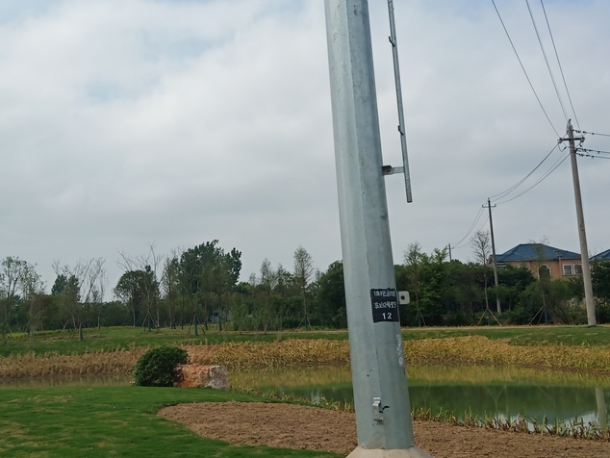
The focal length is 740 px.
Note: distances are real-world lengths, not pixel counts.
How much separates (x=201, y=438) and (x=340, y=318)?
4039cm

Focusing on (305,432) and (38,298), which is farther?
(38,298)

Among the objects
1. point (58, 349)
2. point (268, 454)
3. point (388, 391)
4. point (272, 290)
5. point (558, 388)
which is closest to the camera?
point (388, 391)

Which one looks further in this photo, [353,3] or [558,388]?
[558,388]

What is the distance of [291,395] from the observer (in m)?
19.9

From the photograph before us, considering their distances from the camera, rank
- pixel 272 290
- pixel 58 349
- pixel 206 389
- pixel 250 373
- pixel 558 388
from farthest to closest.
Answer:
pixel 272 290 → pixel 58 349 → pixel 250 373 → pixel 558 388 → pixel 206 389

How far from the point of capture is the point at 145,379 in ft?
61.2

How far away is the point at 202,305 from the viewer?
5188 cm

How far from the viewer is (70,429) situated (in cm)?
1068

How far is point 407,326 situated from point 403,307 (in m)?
3.96

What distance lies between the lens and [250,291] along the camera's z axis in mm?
69987

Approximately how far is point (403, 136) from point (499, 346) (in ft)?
86.6

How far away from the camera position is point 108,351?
3316 centimetres

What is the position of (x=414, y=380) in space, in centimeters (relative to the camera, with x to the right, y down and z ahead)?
(358, 495, 2415)

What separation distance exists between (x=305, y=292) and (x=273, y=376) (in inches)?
1009

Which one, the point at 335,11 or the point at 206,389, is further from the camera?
the point at 206,389

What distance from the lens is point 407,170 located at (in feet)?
23.3

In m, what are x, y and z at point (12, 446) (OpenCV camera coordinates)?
(-3.74, 2.79, 9.58)

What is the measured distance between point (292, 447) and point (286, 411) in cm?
446

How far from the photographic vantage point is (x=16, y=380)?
1061 inches

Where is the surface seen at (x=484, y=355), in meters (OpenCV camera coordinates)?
(7.65, 5.38, 31.37)

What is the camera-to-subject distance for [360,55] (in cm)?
718

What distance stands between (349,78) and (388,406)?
313cm
